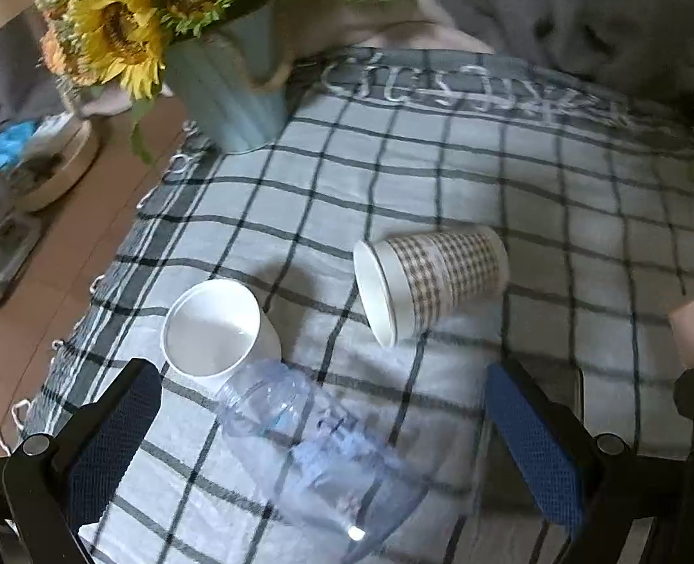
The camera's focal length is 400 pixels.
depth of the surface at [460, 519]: 20.8 cm
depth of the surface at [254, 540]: 21.4 cm
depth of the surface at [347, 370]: 27.0 cm
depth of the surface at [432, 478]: 22.5 cm
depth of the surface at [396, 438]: 24.2 cm
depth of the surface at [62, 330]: 32.1 cm
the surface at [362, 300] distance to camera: 28.9 cm
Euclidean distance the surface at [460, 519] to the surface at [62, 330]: 38.3 cm
